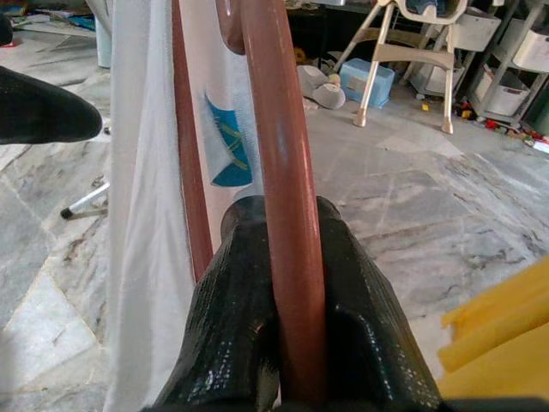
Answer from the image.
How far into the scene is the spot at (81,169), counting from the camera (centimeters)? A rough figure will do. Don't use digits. One hundred twenty-four centimetres
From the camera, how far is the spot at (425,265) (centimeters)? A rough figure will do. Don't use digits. One hundred eleven centimetres
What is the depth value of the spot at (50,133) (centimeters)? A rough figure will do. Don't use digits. Seventeen centimetres
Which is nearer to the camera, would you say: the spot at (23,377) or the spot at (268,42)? The spot at (268,42)
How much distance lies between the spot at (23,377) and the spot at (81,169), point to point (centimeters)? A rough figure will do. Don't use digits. Seventy centimetres
